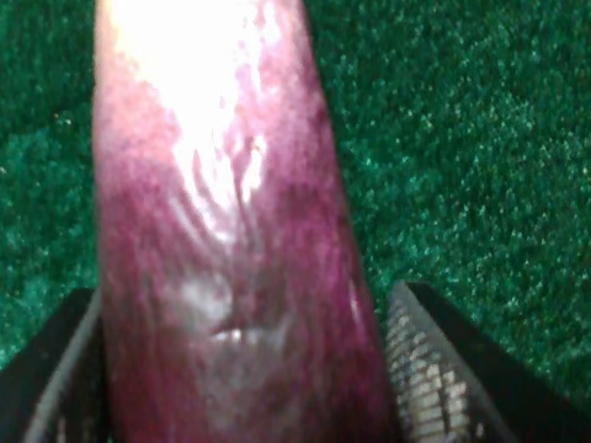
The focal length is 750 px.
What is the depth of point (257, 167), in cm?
9.2
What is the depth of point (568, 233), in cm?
12.8
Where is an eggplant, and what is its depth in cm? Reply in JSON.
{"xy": [223, 222], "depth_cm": 9.1}
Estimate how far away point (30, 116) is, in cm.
14.2
